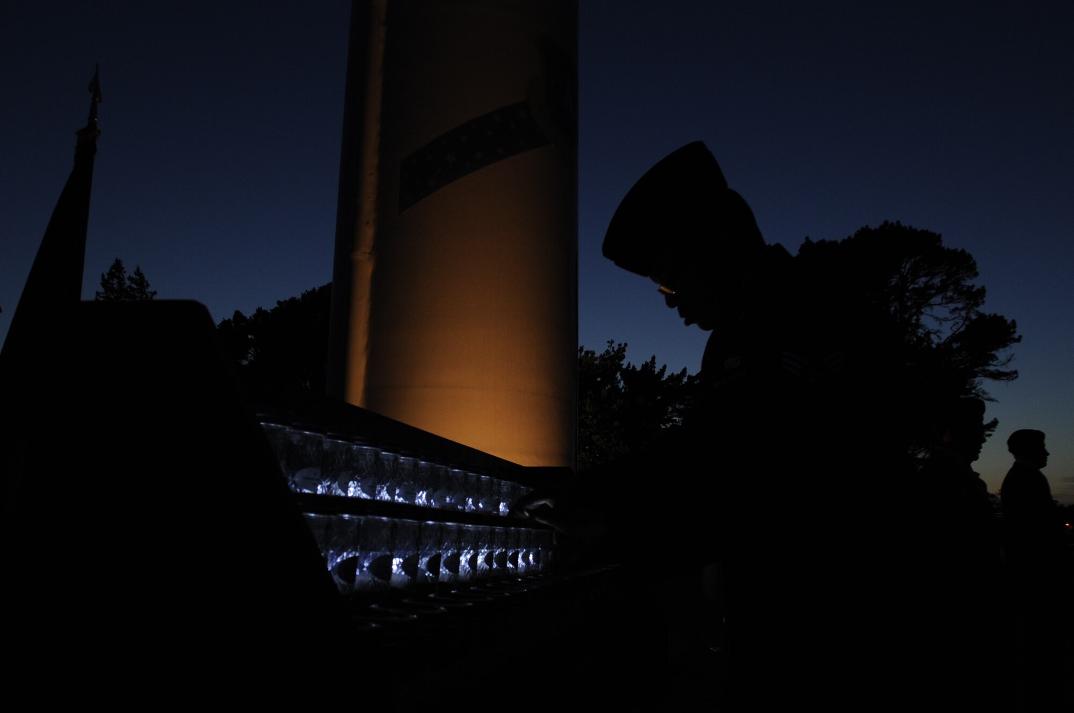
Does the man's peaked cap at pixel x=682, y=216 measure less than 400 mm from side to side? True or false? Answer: True
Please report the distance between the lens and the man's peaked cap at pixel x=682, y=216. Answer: 194.6 cm
